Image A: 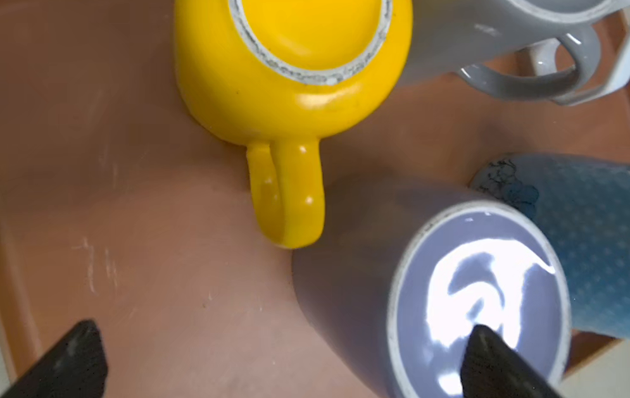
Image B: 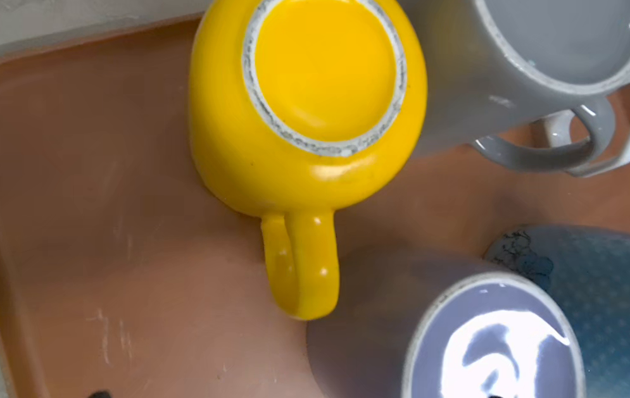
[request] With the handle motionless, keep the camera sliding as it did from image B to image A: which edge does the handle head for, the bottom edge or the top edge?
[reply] the top edge
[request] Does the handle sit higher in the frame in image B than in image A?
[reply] no
